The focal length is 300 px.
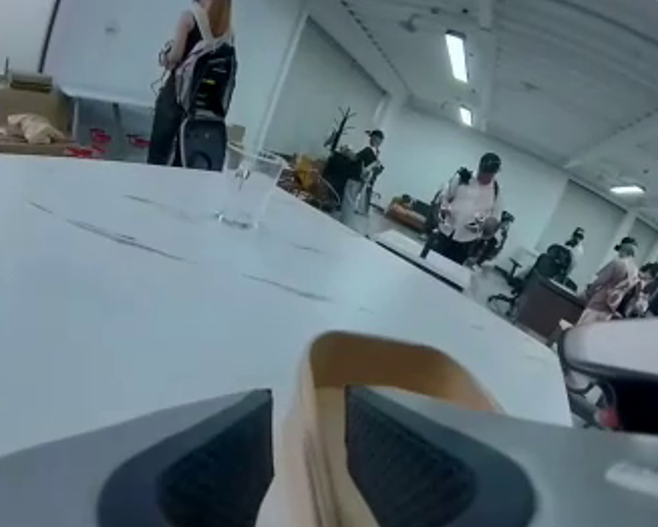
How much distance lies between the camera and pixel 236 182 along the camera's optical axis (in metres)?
0.347

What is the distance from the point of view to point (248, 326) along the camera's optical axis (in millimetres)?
229

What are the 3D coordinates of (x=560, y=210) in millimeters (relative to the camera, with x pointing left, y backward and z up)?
(-4046, -4642, 876)

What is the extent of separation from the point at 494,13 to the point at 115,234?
3326 mm

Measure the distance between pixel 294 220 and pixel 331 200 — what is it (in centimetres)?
336.7

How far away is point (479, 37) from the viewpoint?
2.685 meters

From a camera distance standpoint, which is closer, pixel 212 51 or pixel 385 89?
pixel 212 51

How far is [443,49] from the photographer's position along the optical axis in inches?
133.19

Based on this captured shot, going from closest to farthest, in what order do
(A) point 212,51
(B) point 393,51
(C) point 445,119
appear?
(A) point 212,51 < (B) point 393,51 < (C) point 445,119

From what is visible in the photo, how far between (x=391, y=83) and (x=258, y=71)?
3283 mm

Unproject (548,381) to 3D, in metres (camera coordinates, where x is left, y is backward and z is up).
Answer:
(-0.281, -0.337, -0.151)

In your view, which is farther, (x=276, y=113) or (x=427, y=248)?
(x=276, y=113)

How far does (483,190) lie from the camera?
7.913ft

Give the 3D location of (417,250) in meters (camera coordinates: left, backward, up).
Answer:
(-0.548, -1.857, 0.078)

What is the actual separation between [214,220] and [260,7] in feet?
10.820

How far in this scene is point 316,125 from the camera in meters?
4.339

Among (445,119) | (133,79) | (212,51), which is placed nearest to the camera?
(212,51)

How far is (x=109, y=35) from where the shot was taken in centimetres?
157.5

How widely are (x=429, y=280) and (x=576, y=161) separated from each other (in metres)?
5.786

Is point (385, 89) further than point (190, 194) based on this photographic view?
Yes

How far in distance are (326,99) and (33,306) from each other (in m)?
4.812

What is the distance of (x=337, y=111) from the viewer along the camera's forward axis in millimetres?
4584

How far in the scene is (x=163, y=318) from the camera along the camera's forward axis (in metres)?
0.195
